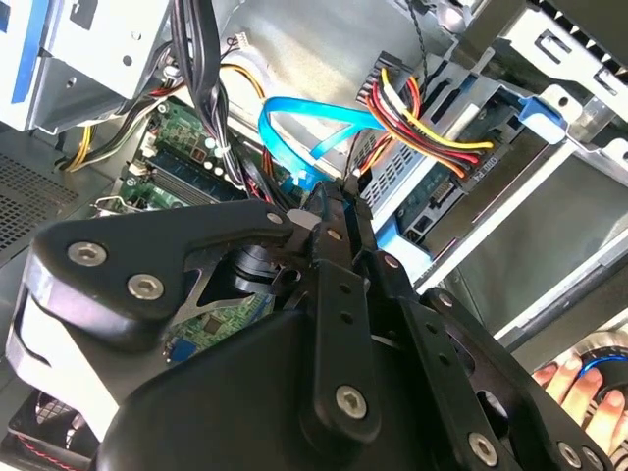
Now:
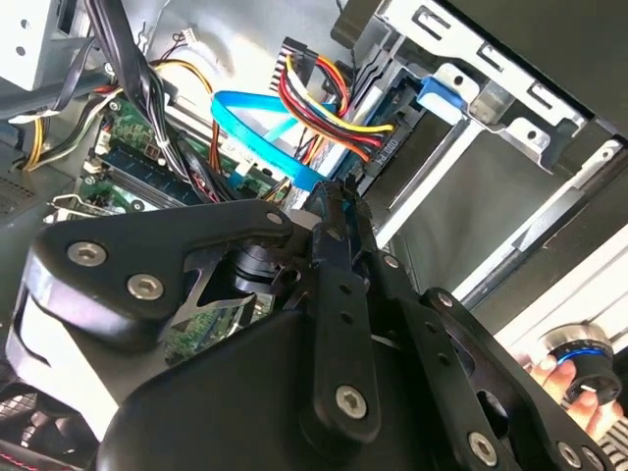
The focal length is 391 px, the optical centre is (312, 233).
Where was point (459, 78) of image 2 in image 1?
[564, 100]
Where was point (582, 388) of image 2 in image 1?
[609, 391]
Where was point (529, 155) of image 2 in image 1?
[617, 175]
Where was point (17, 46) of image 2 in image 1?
[124, 55]
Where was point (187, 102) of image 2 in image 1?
[235, 107]
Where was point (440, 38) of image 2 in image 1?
[559, 62]
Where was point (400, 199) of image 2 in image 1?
[484, 215]
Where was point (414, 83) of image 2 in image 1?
[509, 102]
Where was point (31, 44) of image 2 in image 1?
[139, 55]
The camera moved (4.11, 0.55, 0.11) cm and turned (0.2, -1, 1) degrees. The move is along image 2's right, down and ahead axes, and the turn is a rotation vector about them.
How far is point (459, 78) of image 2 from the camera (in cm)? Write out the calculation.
Match in image 1: (564, 100)
Lens distortion: small
Corrected for the turn = (564, 100) rotated by (-0.2, 1, -1) degrees = (571, 96)
Disparity in x = 571 - 459 = 112 px
Pixels from centre = 571 - 312 = 259 px
Depth = (focal length × move right - pixels from centre × move ahead) / disparity = (391 × 4.11 - 259 × 0.11) / 112 = (1607.01 - 28.49) / 112 = 1578.52 / 112 = 14.1 cm
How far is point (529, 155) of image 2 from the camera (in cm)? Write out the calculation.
Match in image 1: (617, 175)
Lens distortion: small
Corrected for the turn = (617, 175) rotated by (-0.2, 1, -1) degrees = (627, 170)
Disparity in x = 627 - 529 = 98 px
Pixels from centre = 627 - 312 = 315 px
Depth = (focal length × move right - pixels from centre × move ahead) / disparity = (391 × 4.11 - 315 × 0.11) / 98 = (1607.01 - 34.65) / 98 = 1572.36 / 98 = 16.0 cm
